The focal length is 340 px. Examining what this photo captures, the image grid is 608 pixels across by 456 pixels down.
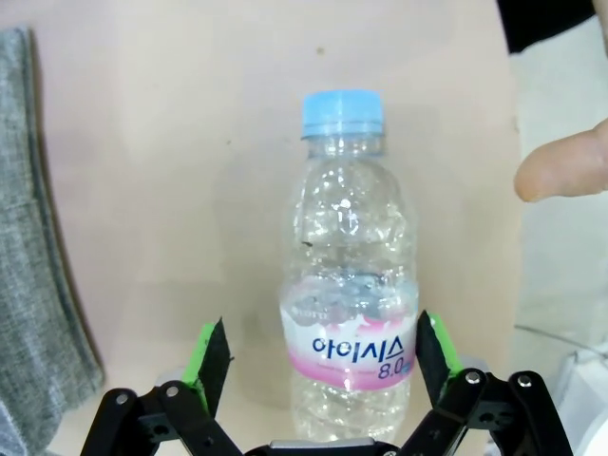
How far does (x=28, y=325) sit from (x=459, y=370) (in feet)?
0.681

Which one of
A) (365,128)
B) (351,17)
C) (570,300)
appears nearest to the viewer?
(365,128)

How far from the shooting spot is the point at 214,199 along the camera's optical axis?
6.62 inches

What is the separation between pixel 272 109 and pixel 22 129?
0.496 ft

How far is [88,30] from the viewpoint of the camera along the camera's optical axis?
6.05 inches

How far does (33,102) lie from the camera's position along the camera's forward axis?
0.526 ft

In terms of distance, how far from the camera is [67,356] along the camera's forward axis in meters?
0.169

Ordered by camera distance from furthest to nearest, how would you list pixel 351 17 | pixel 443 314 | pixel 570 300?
pixel 570 300
pixel 443 314
pixel 351 17

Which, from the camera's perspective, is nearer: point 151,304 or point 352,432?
point 352,432

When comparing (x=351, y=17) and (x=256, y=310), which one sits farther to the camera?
(x=256, y=310)

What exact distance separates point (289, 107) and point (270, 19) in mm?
47

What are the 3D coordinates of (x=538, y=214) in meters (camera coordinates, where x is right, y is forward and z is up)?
(0.742, 0.923, 0.071)

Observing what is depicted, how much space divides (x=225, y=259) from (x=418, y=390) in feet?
0.430

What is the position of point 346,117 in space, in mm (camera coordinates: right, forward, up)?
(14, 111, 40)

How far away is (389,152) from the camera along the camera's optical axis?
0.505 ft

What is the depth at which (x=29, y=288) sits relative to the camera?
0.497 ft

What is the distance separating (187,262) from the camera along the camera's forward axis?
178 millimetres

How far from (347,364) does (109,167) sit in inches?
6.24

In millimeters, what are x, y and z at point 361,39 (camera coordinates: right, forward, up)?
(27, 143, 92)

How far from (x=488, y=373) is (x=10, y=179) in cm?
24.0

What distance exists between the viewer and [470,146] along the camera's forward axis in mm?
148

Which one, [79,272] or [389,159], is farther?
[79,272]

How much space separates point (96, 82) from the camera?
16.1cm
